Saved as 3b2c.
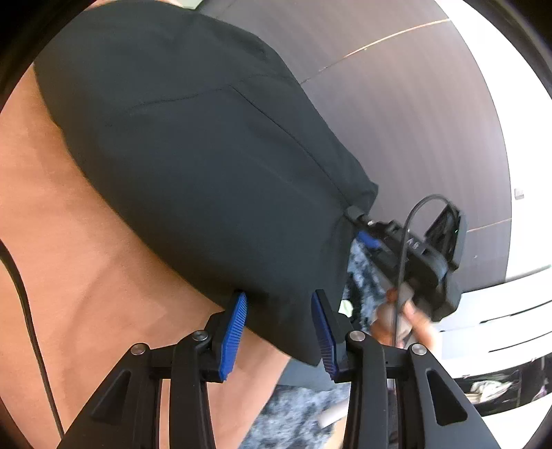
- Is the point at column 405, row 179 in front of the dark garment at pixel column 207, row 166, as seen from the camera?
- No.
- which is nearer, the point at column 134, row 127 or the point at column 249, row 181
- The point at column 134, row 127.
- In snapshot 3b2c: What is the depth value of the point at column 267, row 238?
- 152 mm.
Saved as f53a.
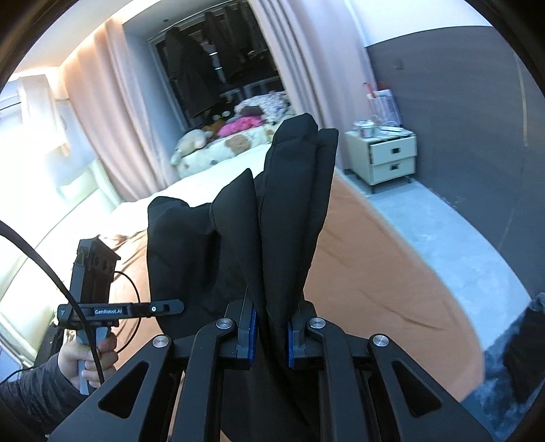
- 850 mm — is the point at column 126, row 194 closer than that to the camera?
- No.
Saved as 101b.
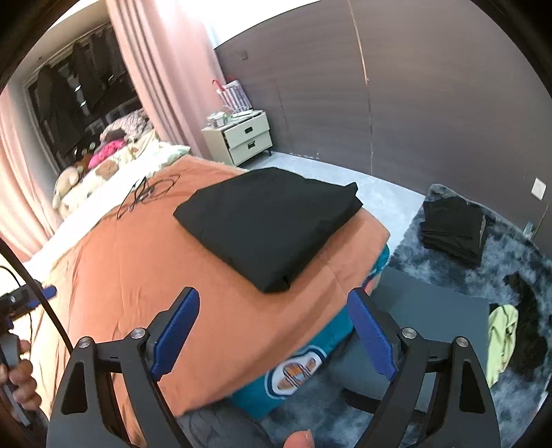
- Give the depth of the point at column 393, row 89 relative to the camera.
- 1002 mm.
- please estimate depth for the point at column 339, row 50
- 1035 mm.
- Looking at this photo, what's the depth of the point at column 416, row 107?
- 970 mm.
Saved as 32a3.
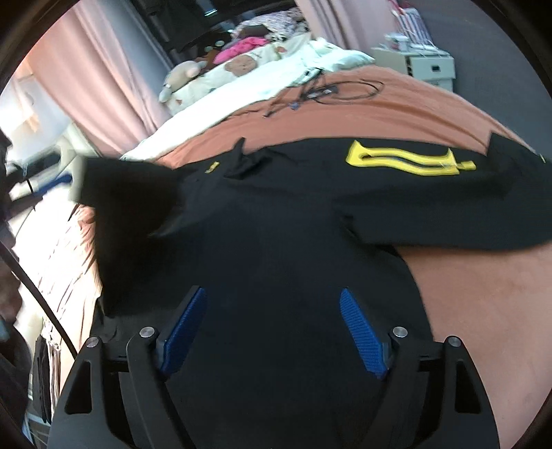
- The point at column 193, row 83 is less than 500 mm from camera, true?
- No.
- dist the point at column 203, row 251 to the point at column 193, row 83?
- 1446 mm.
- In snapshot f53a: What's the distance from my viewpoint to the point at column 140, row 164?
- 1474 mm.
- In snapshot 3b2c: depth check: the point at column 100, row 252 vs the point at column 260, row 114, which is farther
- The point at column 260, row 114.
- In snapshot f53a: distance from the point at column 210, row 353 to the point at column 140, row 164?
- 1843 mm.
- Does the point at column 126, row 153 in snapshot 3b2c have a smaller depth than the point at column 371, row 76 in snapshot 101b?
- Yes.
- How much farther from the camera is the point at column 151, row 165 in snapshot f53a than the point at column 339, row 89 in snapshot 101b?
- 231 mm.
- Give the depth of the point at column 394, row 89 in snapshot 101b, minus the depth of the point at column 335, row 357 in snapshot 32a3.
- 842 mm.
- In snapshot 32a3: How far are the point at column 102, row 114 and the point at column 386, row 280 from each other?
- 1832 mm.
